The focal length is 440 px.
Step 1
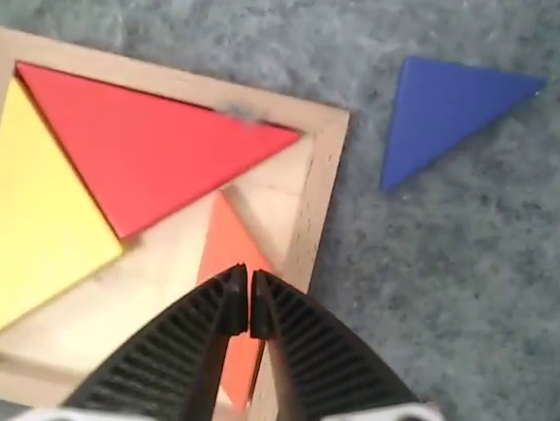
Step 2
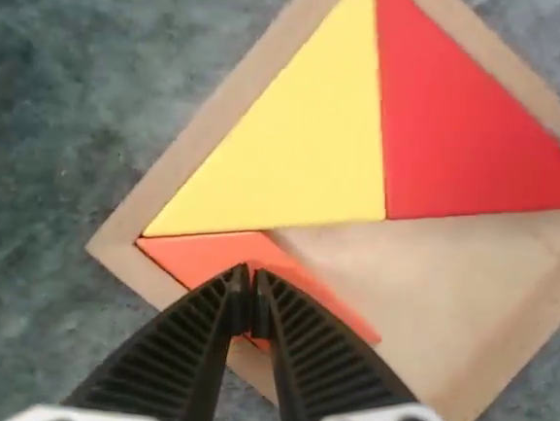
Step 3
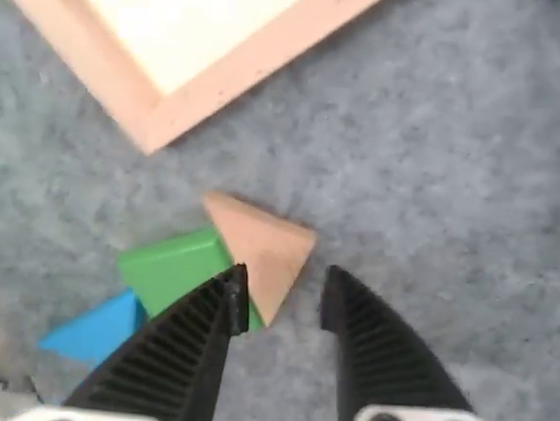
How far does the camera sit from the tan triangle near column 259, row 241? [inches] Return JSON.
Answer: {"value_in": 5.3}
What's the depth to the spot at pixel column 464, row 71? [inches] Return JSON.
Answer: {"value_in": 4.3}
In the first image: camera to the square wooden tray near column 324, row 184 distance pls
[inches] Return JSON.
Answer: {"value_in": 5.9}
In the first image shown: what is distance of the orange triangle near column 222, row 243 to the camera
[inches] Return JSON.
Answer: {"value_in": 6.1}
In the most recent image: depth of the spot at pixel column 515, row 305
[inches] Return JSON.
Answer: {"value_in": 5.7}
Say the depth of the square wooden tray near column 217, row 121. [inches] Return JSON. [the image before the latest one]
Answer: {"value_in": 5.0}
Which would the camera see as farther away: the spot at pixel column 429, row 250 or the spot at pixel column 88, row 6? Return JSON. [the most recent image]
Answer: {"value": "spot at pixel column 429, row 250"}
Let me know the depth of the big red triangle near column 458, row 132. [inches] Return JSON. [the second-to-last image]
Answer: {"value_in": 5.1}
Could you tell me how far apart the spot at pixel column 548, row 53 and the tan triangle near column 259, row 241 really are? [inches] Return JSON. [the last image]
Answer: {"value_in": 3.5}
